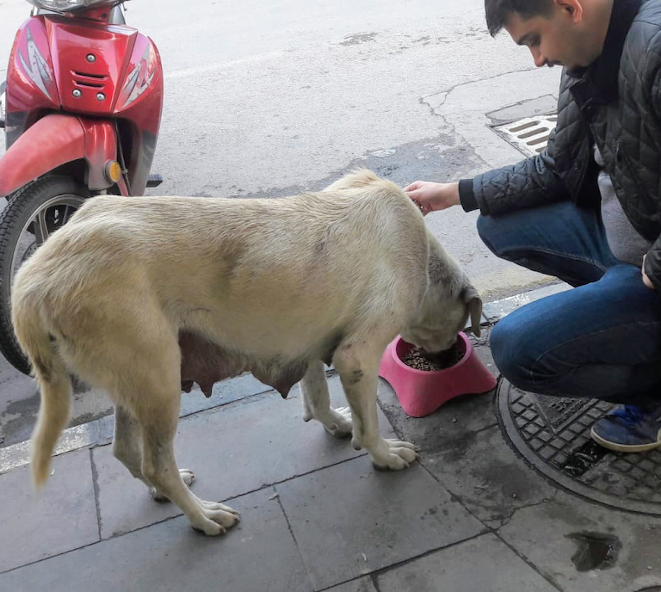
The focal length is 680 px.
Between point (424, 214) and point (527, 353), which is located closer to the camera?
point (527, 353)

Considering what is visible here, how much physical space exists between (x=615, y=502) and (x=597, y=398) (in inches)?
18.5

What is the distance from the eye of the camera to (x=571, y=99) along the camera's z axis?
9.08ft

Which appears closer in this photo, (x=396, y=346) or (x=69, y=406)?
(x=69, y=406)

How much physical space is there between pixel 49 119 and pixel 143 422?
209 centimetres

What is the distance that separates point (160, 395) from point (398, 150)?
3.85 metres

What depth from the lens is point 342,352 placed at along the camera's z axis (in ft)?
8.72

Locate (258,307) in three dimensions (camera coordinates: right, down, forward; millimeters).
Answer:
(-267, 43, 2523)

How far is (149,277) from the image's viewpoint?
232 cm

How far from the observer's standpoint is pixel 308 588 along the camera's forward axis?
249cm

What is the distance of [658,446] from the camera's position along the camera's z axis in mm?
2803

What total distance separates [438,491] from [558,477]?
1.59ft

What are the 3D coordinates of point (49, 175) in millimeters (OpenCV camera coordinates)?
(-1516, -652, 3660)

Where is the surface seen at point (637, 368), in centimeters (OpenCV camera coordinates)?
(123, 29, 272)

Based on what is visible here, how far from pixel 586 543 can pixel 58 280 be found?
6.84ft

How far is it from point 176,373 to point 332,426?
3.11 ft

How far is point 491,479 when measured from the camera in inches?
110

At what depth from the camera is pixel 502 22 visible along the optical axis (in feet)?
7.53

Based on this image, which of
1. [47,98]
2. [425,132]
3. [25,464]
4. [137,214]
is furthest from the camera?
[425,132]

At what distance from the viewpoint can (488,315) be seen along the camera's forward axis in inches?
147

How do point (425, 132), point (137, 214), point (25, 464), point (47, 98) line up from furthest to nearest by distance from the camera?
point (425, 132)
point (47, 98)
point (25, 464)
point (137, 214)

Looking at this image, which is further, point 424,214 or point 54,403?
point 424,214

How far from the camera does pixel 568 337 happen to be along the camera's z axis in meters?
2.60
